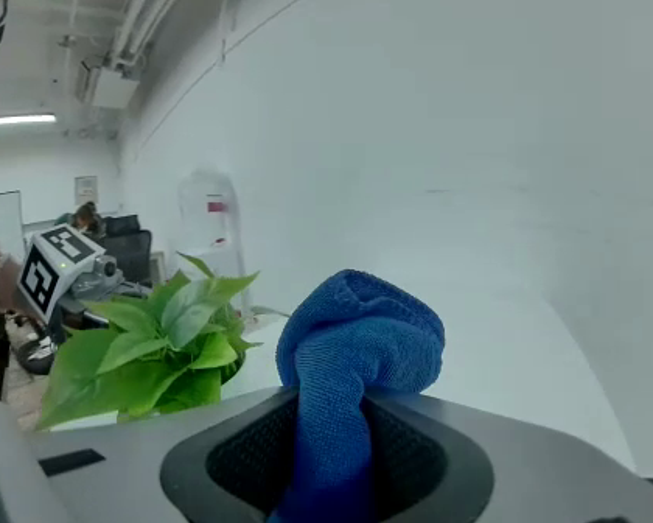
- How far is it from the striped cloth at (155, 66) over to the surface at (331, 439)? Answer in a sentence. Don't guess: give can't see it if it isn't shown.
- can't see it
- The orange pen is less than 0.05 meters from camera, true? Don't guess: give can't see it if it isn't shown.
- can't see it
- What distance separates the surface at (395, 259) from the camera? Tell me briefly.
- About 0.780 meters.
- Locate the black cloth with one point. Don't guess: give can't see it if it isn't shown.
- can't see it
